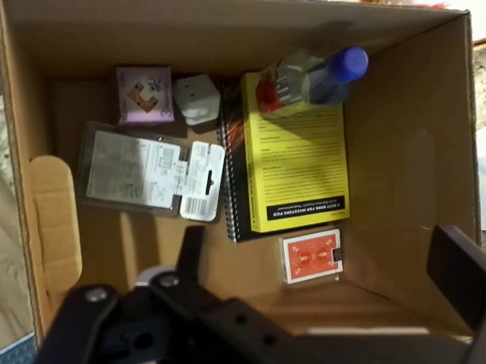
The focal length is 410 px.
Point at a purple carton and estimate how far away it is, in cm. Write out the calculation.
Position in the image: (143, 93)
Edges: (143, 65), (146, 122)
Apparent span = √((146 − 143)² + (122 − 65)²) = 57 px
True span ≈ 6.3 cm
Distance from the camera = focal length × true span / apparent span = 410 × 6.3 / 57 = 45.3 cm
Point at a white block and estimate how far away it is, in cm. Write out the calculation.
Position in the image: (197, 100)
Edges: (193, 76), (202, 125)
Apparent span = √((202 − 193)² + (125 − 76)²) = 50 px
True span ≈ 6.1 cm
Distance from the camera = focal length × true span / apparent span = 410 × 6.1 / 50 = 50.0 cm
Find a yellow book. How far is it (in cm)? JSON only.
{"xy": [297, 162], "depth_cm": 56.2}
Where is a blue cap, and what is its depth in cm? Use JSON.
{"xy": [351, 64], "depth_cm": 37.2}
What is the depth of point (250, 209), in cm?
56.9
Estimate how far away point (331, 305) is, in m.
0.533
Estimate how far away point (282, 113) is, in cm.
49.4
